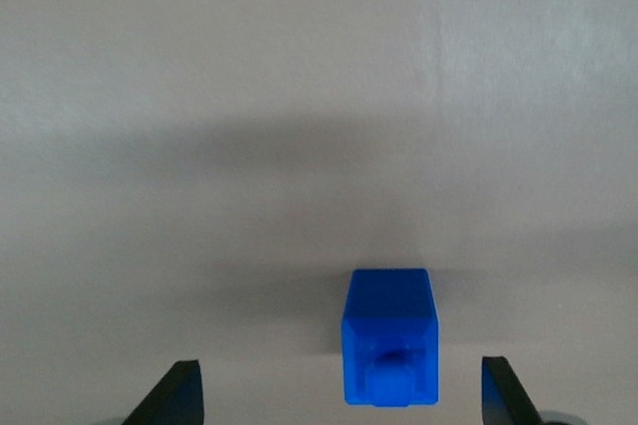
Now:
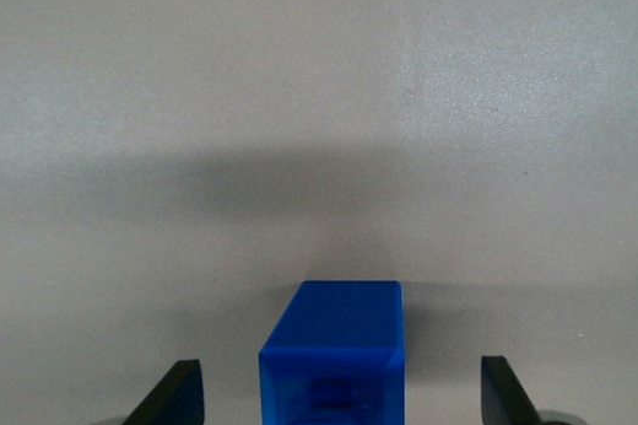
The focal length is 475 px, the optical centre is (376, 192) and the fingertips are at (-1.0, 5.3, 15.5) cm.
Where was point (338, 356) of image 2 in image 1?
[395, 323]
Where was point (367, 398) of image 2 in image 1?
[415, 350]
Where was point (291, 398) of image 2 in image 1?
[365, 350]
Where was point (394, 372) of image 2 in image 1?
[432, 333]
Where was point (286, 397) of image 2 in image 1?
[362, 350]
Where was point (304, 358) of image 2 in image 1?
[372, 324]
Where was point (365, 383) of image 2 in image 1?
[413, 341]
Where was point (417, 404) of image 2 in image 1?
[443, 357]
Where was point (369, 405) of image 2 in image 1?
[417, 355]
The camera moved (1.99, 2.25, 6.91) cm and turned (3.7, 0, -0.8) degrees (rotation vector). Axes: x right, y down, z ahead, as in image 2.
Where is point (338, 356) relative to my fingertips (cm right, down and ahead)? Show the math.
In image 1: (395, 323)
Lens distortion: small
Without the rotation = (395, 323) rotated by (-3.7, 0, 0.8) degrees = (393, 357)
Parallax in x = 393 - 338 = 55 px
Pixels from centre = 393 - 376 = 17 px
Depth = (focal length × move right - pixels from centre × move ahead) / parallax = (475 × 1.99 - 17 × 6.91) / 55 = (945.25 - 117.47) / 55 = 827.78 / 55 = 15.1 cm
Right of the camera = (x - centre x) × depth / focal length = (338 - 376) × 15.1 / 475 = -1.2 cm
Down from the camera = (y - centre y) × depth / focal length = (356 - 192) × 15.1 / 475 = 5.2 cm
Offset = (right, down, depth) - fingertips = (-1.2, 5.2, 15.1) - (-1.0, 5.3, 15.5) = (-0.2, -0.1, -0.4) cm
Between the fingers? yes
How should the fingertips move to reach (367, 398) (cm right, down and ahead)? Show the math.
In image 1: (415, 350)
Lens distortion: small
Without the rotation = (415, 350) rotated by (-3.7, 0, 0.8) degrees = (413, 385)
Parallax in x = 413 - 367 = 46 px
Pixels from centre = 413 - 376 = 37 px
Depth = (focal length × move right - pixels from centre × move ahead) / parallax = (475 × 1.99 - 37 × 6.91) / 46 = (945.25 - 255.67) / 46 = 689.58 / 46 = 15.0 cm
Right of the camera = (x - centre x) × depth / focal length = (367 - 376) × 15.0 / 475 = -0.3 cm
Down from the camera = (y - centre y) × depth / focal length = (398 - 192) × 15.0 / 475 = 6.5 cm
Offset = (right, down, depth) - fingertips = (-0.3, 6.5, 15.0) - (-1.0, 5.3, 15.5) = (0.7, 1.2, -0.5) cm
Between the fingers? maybe
